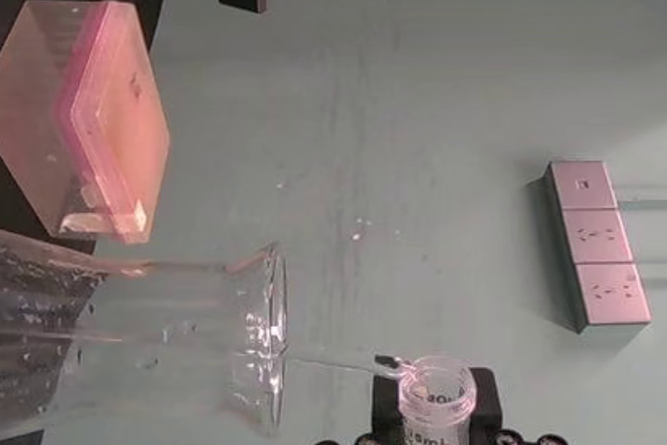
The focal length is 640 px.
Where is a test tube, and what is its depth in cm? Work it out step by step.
Position in the image: (437, 387)
Opposite edges: (404, 438), (468, 438)
Size in pixels = 468 - 404 = 64 px
Actual size ≈ 1.4 cm
Depth = focal length · actual size / size in pixels = 640 · 1.4 / 64 = 14.0 cm
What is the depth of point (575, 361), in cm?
80.6
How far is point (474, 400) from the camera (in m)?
0.144
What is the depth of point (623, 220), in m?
0.943
